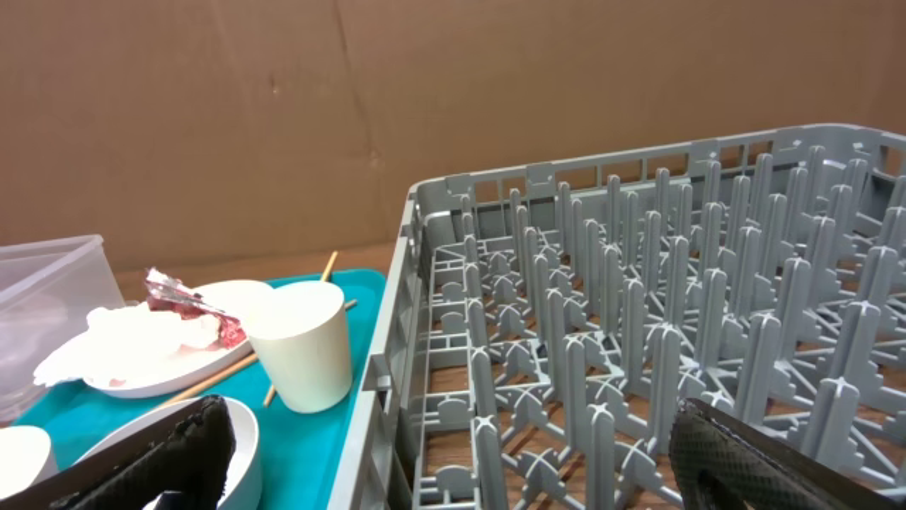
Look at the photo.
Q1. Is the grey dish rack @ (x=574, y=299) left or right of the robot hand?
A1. right

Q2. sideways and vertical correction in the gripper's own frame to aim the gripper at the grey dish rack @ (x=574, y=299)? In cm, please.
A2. right by 11.6 cm, then down by 14.9 cm

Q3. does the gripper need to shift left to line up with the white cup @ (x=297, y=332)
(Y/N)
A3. Y

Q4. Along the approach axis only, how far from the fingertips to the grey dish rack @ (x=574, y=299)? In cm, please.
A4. 30.5 cm

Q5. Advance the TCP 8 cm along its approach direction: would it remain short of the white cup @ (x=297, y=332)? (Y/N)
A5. Y

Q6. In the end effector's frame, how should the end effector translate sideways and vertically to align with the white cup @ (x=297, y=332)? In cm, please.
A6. left by 10.5 cm, then down by 10.9 cm

